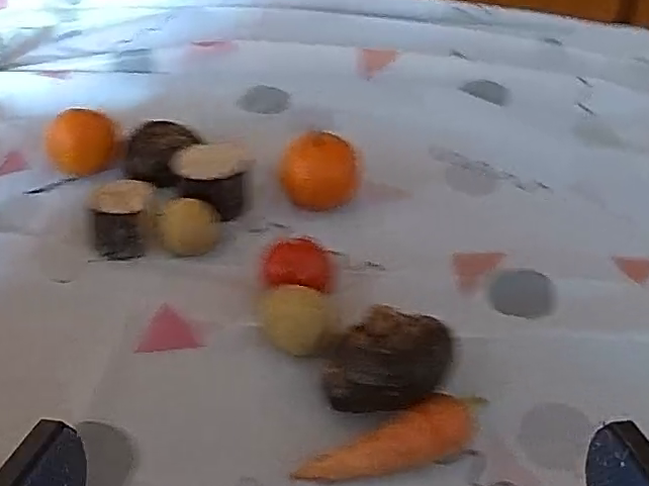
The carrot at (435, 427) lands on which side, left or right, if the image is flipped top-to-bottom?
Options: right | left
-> right
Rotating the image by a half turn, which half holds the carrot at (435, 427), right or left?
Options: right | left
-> left
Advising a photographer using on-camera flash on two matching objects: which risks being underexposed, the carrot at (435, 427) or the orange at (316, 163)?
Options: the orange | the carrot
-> the orange
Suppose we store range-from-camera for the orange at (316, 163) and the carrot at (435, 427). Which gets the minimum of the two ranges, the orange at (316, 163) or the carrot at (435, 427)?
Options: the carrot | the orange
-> the carrot
